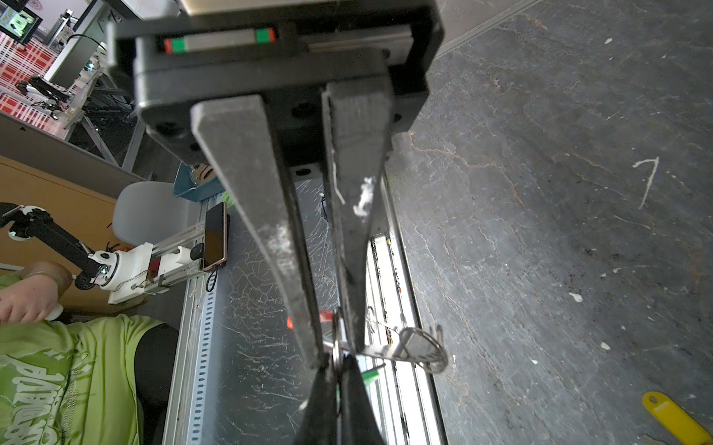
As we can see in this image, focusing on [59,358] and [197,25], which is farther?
[59,358]

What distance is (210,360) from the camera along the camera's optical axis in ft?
1.808

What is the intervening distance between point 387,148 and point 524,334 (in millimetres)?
362

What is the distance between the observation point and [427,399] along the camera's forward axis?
1.127ft

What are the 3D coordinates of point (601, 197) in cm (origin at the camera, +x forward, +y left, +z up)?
(32.8, -34.2, 3.2)

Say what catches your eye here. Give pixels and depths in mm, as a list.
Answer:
- green key (370, 375): 77 mm

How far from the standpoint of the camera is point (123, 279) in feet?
2.352

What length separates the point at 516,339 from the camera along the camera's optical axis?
32.0 cm

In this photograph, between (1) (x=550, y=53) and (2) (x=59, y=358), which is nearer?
(1) (x=550, y=53)

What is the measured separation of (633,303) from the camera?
0.283 meters

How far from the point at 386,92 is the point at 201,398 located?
26.35 inches

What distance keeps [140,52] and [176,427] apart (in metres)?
0.715

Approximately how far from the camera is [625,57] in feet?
1.214

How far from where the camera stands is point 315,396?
7.0 cm

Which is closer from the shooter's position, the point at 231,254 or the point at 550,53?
the point at 550,53

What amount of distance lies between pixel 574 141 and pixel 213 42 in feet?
1.580

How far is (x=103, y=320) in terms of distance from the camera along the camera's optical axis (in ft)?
2.416

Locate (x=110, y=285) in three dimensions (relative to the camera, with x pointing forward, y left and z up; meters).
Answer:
(0.709, 0.653, -0.166)
